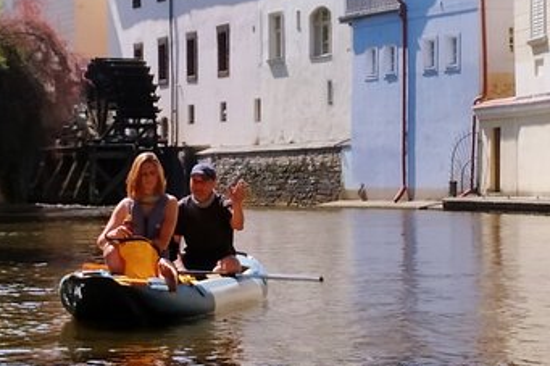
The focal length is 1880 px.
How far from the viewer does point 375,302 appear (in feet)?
56.5

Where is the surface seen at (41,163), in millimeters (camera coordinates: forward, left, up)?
(61098, 7575, 627)

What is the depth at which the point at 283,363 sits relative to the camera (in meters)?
12.3

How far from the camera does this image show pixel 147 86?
2492 inches

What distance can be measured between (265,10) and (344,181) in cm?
960

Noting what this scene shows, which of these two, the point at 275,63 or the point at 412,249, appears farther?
the point at 275,63

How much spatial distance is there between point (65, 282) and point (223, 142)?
50.6m

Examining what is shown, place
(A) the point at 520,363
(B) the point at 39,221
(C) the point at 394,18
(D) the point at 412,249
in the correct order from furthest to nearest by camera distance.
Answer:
(C) the point at 394,18 > (B) the point at 39,221 > (D) the point at 412,249 > (A) the point at 520,363

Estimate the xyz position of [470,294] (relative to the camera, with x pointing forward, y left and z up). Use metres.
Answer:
(17.99, -1.86, -1.06)

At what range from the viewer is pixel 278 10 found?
204ft

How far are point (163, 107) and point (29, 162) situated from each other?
11.6 metres

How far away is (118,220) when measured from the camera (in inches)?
616

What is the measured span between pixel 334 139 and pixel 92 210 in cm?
789

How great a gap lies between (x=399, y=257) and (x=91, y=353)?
11961 millimetres

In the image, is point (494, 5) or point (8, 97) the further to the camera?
point (8, 97)

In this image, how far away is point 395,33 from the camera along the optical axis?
53.1 metres

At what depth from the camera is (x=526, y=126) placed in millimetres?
45292

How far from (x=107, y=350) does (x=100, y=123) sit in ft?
165

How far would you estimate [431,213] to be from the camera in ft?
142

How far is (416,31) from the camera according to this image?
170ft

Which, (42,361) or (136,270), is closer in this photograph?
(42,361)

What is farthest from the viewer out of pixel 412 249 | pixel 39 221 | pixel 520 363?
pixel 39 221

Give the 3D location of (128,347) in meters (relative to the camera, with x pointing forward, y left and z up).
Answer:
(13.57, 1.06, -1.18)
